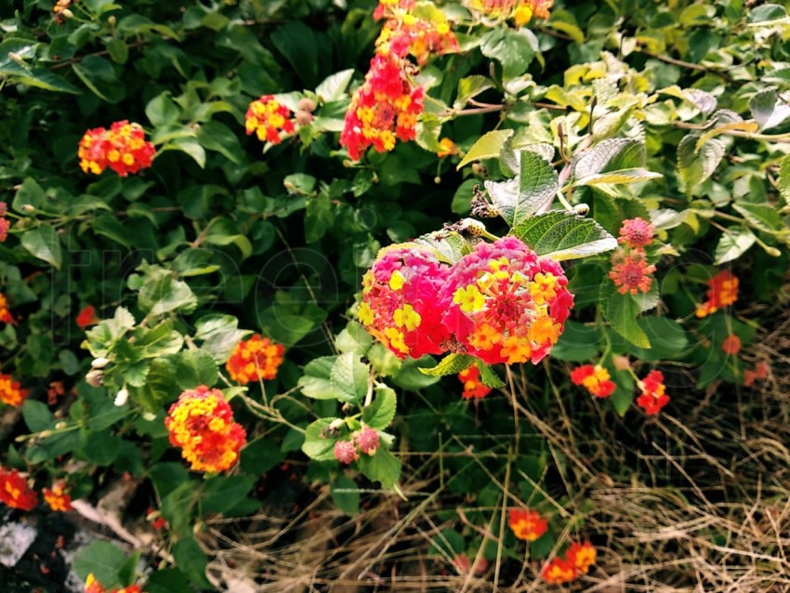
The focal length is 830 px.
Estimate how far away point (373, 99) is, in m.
0.379
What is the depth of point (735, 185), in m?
0.435
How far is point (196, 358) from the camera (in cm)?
40.4
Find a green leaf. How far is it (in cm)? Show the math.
Pixel: (564, 235)
Edges: (511, 230), (616, 242)
Span in pixels = sqrt((616 - 511)^2 + (242 - 230)^2) = 106 px
Real span ≈ 3.7 cm
Depth = focal length * real span / span in pixels = 830 * 3.7 / 106 = 29.0 cm
